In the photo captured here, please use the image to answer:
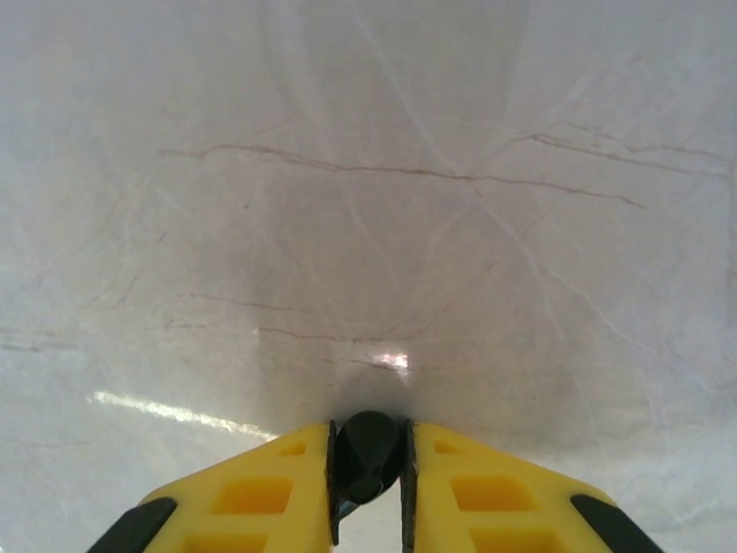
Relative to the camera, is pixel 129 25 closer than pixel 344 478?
Yes

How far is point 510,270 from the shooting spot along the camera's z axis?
7.4 centimetres

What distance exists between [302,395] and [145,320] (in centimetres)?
3.3

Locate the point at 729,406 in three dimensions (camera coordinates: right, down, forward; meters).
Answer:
(0.067, 0.024, 0.083)

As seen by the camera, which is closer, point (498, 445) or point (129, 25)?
point (129, 25)

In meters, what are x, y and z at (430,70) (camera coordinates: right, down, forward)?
(0.009, -0.029, 0.062)

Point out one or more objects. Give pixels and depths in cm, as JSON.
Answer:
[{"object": "black earbud", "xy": [369, 444], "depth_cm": 8.5}]

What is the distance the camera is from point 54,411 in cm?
9.7

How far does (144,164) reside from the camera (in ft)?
0.233

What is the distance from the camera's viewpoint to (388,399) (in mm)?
88

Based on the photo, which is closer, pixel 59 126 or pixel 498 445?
pixel 59 126

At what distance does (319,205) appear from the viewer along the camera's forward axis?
7.2cm

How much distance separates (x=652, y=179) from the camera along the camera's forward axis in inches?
2.60

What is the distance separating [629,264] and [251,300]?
0.063 meters

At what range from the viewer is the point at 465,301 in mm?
77

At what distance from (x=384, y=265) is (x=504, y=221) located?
20mm

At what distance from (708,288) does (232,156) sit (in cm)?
7.9

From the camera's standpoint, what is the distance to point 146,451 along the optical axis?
10.0cm
